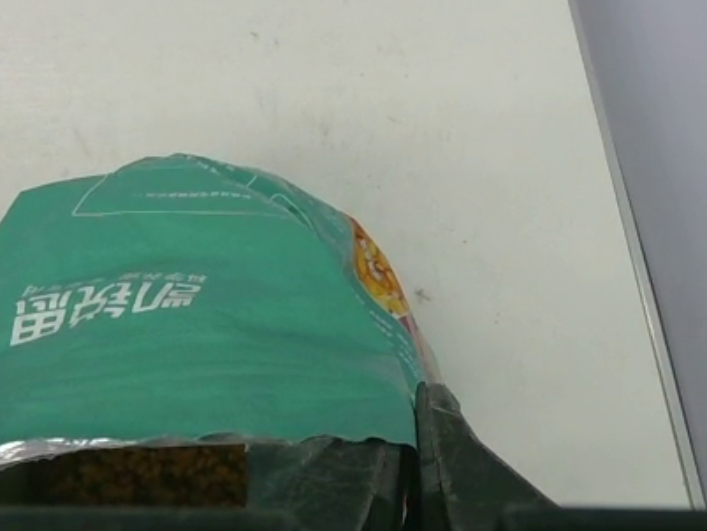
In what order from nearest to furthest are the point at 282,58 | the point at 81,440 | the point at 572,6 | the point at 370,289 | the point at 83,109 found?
the point at 81,440
the point at 370,289
the point at 83,109
the point at 282,58
the point at 572,6

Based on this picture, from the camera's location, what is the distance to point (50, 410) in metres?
0.13

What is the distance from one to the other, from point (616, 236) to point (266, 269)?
464mm

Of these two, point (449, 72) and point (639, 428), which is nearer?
point (639, 428)

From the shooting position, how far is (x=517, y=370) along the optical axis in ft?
1.66

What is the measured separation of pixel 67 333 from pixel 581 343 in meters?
0.45

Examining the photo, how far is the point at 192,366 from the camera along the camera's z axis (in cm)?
13.1

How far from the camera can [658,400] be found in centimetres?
51.8

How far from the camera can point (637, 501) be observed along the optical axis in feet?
1.62

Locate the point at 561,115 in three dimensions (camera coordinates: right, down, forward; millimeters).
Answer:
(175, -126, 573)

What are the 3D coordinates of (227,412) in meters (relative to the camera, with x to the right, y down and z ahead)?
(-0.022, 0.026, 0.123)

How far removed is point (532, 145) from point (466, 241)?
10.5cm

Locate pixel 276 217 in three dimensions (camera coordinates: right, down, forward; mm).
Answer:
(-18, -11, 167)

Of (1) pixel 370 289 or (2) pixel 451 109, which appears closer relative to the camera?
(1) pixel 370 289

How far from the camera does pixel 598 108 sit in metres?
0.59

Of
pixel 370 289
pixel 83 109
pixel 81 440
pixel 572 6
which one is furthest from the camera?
pixel 572 6

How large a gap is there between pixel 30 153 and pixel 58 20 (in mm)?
103

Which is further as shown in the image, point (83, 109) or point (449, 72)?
point (449, 72)

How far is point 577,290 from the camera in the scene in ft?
1.74

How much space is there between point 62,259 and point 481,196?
0.41 m

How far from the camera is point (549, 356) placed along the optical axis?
0.51 meters

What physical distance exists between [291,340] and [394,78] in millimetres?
452

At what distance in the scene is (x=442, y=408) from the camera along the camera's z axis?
0.400 ft
